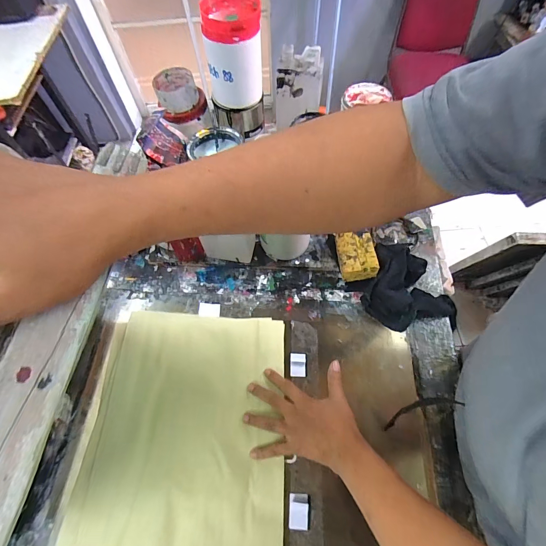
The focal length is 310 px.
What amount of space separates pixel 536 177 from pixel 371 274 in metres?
0.396

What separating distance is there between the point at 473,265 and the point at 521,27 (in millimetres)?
1290

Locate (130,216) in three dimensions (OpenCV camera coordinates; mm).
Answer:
(-85, -34, 187)

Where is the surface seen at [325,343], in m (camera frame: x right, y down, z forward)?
(0.097, 0.131, 0.585)

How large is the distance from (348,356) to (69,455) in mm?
499

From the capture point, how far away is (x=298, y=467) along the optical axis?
0.495 m

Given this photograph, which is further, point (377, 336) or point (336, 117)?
point (377, 336)

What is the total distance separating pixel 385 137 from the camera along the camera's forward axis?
0.741 feet

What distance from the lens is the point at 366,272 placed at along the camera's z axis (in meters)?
0.591

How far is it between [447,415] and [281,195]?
1.652ft

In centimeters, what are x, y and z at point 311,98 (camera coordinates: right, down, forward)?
(8.1, -37.1, 66.7)

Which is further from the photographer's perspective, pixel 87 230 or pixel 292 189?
pixel 292 189

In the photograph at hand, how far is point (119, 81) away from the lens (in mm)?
1885

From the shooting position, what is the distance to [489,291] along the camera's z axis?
56.33 inches

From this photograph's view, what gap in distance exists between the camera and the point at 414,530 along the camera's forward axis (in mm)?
308

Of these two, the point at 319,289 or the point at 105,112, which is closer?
the point at 319,289

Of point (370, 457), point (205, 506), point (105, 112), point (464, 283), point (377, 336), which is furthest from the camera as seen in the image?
point (105, 112)

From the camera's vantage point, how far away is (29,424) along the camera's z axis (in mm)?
171

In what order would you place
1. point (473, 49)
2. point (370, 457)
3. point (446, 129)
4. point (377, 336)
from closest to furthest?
point (446, 129), point (370, 457), point (377, 336), point (473, 49)

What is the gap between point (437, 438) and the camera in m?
0.506

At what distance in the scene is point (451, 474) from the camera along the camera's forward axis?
48.2 cm

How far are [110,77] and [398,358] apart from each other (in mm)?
2151

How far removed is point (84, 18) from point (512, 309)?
2.148m
